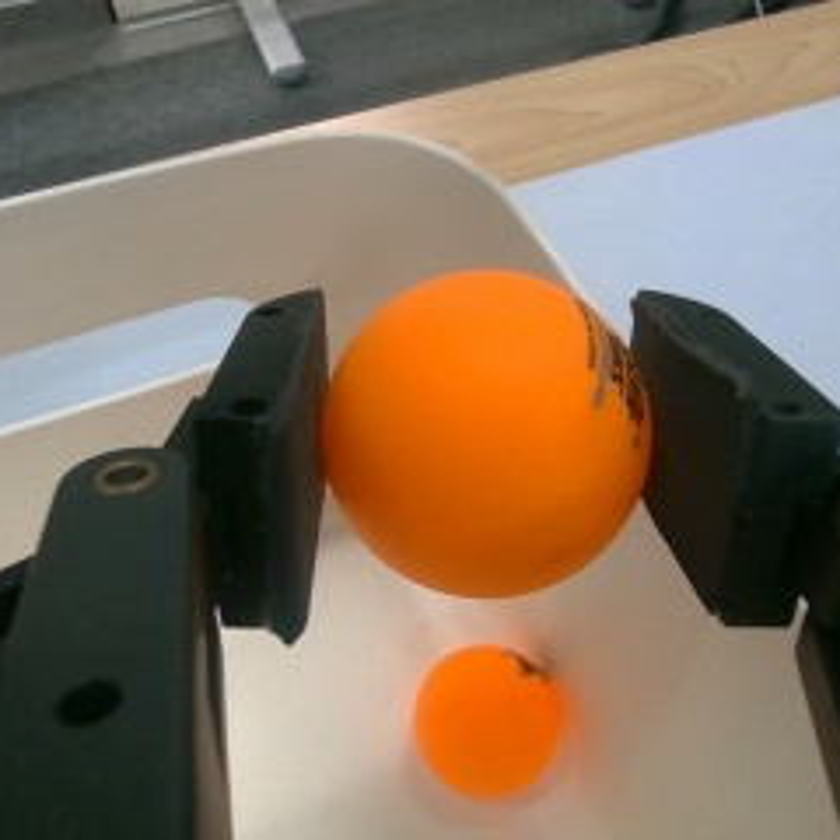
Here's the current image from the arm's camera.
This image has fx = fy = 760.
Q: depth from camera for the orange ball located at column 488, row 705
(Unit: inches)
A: Approximately 8.4 in.
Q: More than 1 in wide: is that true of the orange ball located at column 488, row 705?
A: Yes.
